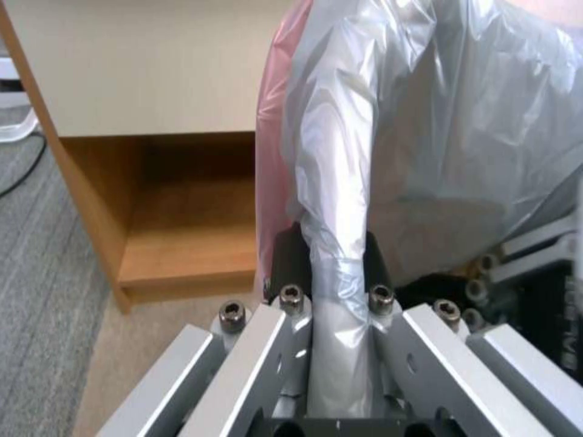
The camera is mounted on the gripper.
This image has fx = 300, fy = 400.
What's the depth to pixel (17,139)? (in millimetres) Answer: 748 mm
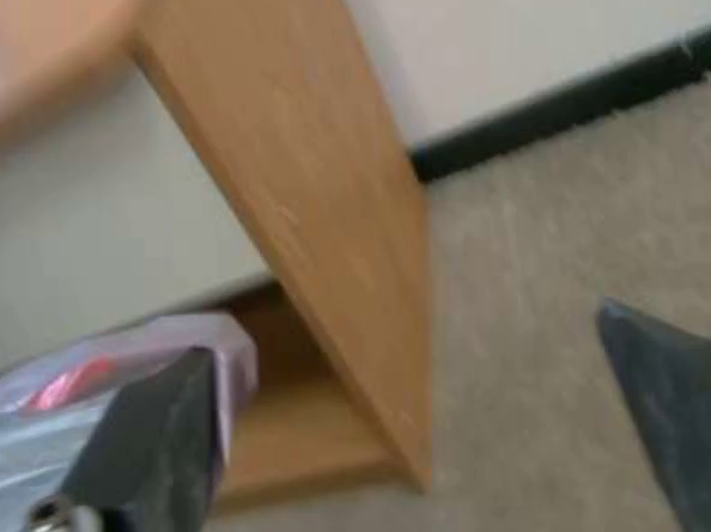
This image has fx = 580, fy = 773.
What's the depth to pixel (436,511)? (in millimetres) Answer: 586 mm
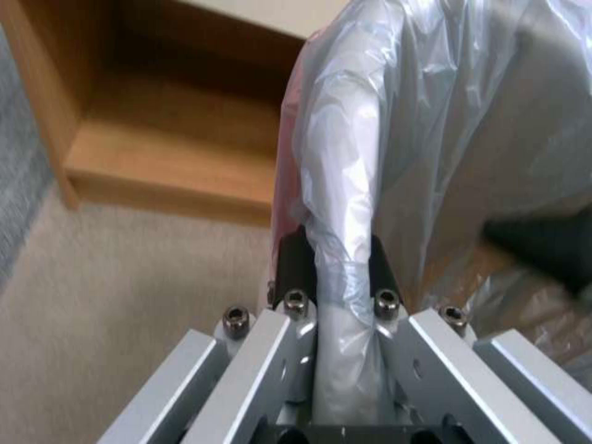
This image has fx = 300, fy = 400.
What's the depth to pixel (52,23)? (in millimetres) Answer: 348 mm
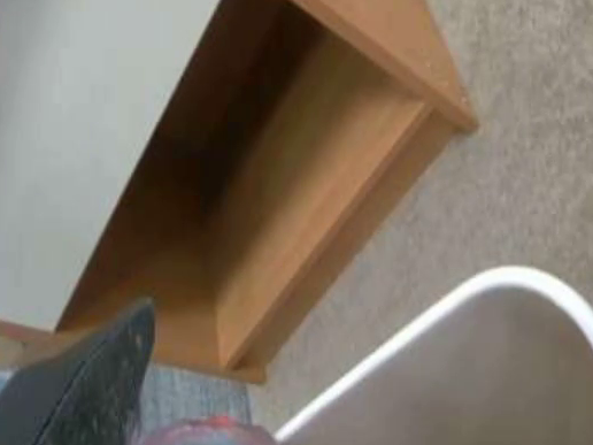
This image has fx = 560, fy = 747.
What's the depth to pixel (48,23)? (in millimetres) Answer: 415 mm
